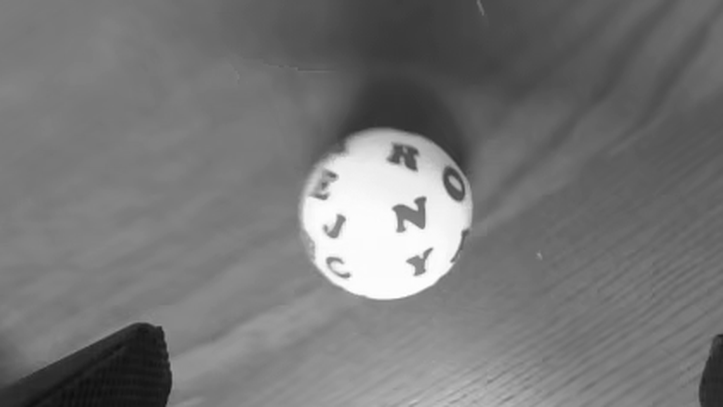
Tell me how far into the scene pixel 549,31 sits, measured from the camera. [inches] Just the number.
9.6
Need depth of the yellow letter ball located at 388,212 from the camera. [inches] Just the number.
7.5
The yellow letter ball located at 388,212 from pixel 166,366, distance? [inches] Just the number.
4.0
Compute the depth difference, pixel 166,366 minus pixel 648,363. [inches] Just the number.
-5.2
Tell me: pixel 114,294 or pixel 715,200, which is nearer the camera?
pixel 715,200
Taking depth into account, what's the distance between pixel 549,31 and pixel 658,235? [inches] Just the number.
4.1
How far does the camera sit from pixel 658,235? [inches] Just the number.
9.1
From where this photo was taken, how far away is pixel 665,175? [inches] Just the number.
9.1
